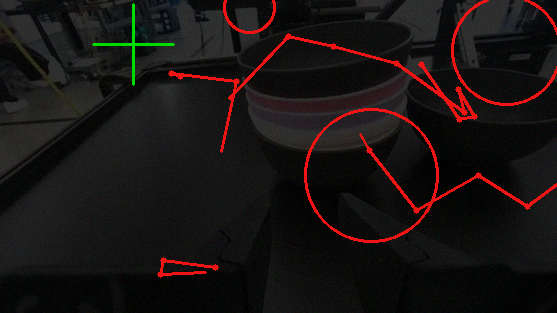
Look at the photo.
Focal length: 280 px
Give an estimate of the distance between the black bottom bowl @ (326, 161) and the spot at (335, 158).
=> about 8 millimetres
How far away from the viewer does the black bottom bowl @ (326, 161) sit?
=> about 230 millimetres
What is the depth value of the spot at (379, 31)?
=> about 267 millimetres
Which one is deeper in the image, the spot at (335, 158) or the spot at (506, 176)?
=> the spot at (506, 176)
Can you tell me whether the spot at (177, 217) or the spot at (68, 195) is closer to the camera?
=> the spot at (177, 217)
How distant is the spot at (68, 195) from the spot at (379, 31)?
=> about 402 millimetres
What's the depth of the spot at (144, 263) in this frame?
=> about 253 millimetres
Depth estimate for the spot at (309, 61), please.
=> about 317 millimetres
